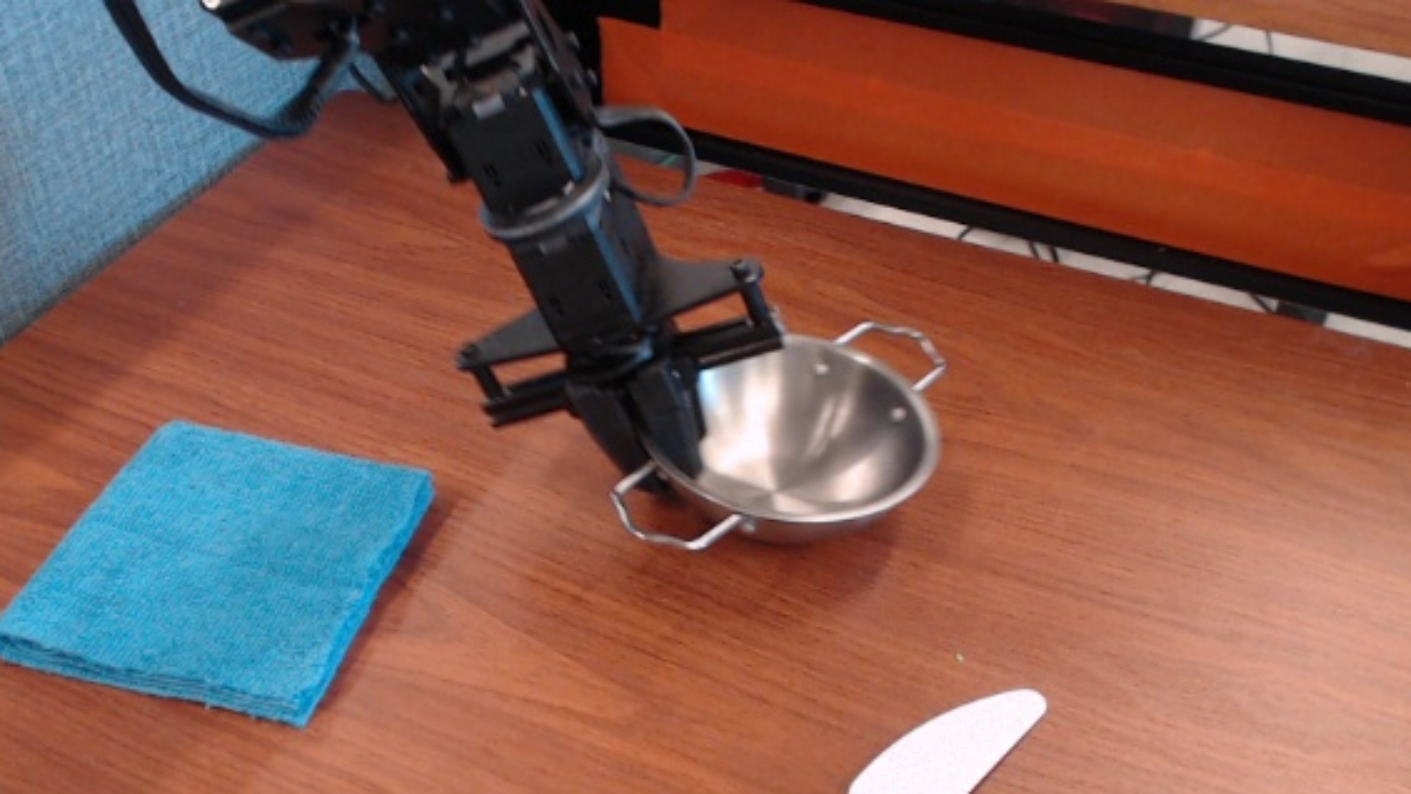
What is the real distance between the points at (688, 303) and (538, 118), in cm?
7.2
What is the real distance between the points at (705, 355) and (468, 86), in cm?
10.7
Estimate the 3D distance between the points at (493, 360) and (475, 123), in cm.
8.4
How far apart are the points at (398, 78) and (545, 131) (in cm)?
4.1
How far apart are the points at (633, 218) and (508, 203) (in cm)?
5.2
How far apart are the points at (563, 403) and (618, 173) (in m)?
0.074
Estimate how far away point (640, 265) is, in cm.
46.4
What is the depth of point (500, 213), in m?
0.430
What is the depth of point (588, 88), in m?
0.434
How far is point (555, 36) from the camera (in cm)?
41.6
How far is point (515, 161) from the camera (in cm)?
42.0
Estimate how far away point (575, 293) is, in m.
0.451
